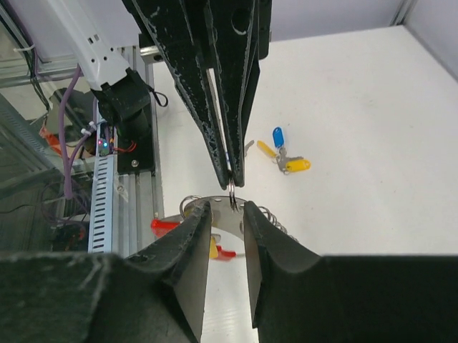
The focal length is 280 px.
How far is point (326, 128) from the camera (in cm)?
57.4
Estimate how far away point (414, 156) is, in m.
0.536
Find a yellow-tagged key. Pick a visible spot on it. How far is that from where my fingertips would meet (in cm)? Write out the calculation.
Where the fingertips would meet: at (227, 206), depth: about 14.9 cm
Yellow-tagged key: at (295, 166), depth: about 51.9 cm
Ahead = object depth - fingertip depth = 51.9 - 14.9 = 37.0 cm
Right of the fingertips: about 12.3 cm
Down from the fingertips: about -3.1 cm
Distance = sqrt(ahead^2 + right^2 + down^2) = sqrt(37.0^2 + 12.3^2 + (-3.1)^2) = 39.1 cm
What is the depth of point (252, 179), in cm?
51.3
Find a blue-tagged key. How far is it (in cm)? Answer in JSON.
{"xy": [279, 141], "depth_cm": 54.4}
